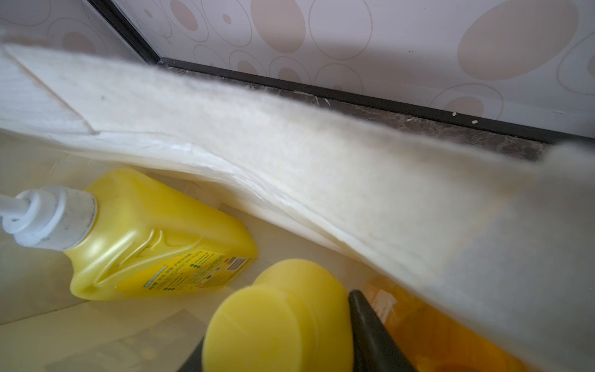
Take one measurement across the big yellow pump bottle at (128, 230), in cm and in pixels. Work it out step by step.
True span ≈ 10.8 cm
Edge pixels: (123, 168), (134, 297)
Apparent span = √((134 - 123)² + (297 - 168)²) = 129 px
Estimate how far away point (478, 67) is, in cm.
29.8
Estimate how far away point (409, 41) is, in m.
0.306
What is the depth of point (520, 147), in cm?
30.6
